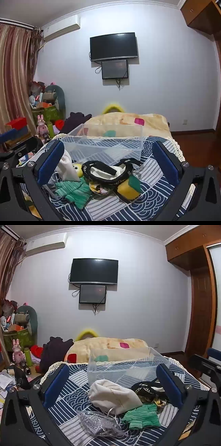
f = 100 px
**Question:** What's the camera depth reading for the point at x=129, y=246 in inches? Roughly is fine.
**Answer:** 53 inches.

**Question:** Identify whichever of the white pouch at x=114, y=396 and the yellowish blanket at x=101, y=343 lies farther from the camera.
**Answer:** The yellowish blanket is farther.

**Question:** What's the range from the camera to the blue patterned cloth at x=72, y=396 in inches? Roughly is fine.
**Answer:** Looks like 10 inches.

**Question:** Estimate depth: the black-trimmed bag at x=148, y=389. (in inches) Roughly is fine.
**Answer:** I'd estimate 8 inches.

